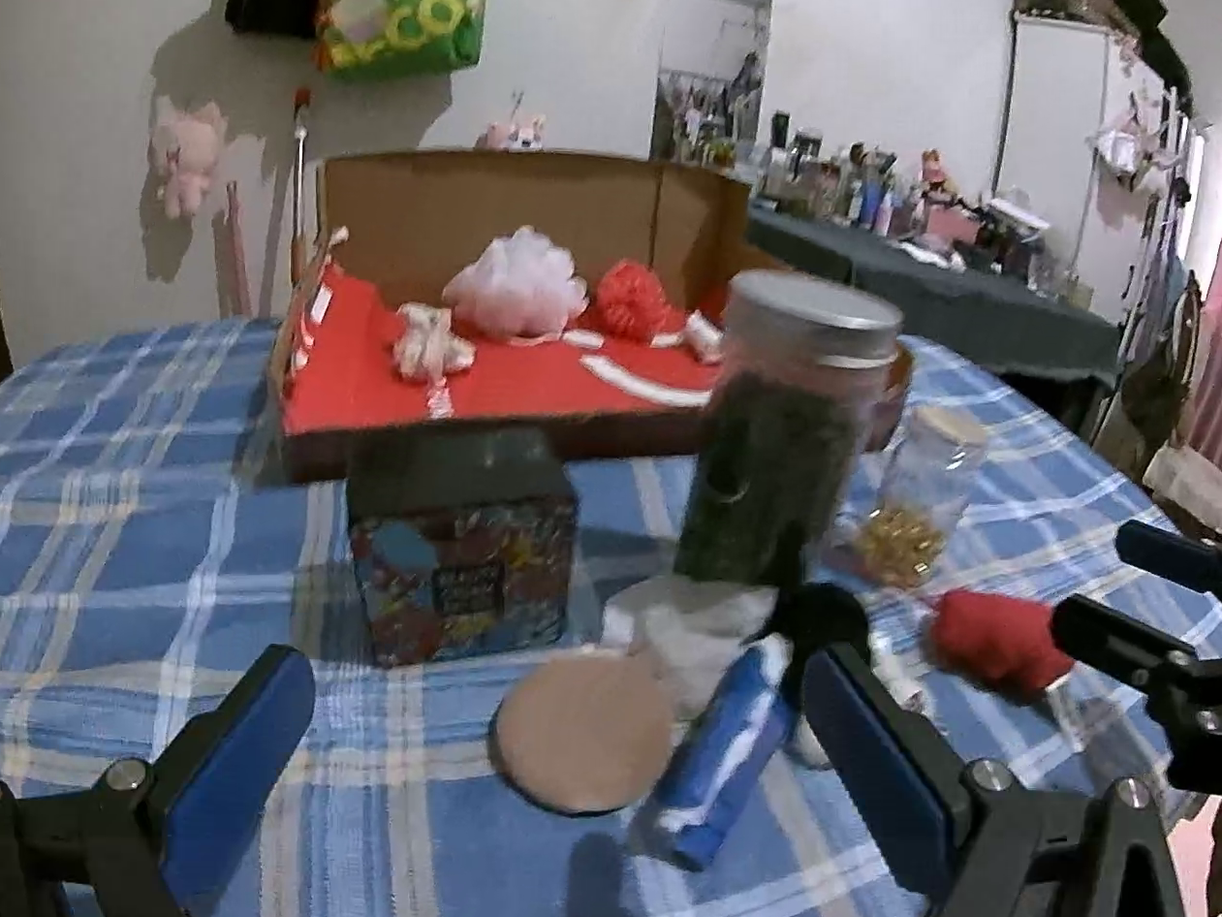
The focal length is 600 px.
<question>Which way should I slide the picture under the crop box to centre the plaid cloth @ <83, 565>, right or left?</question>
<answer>right</answer>
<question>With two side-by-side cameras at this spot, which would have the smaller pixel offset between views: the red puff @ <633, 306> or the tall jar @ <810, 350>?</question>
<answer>the red puff</answer>
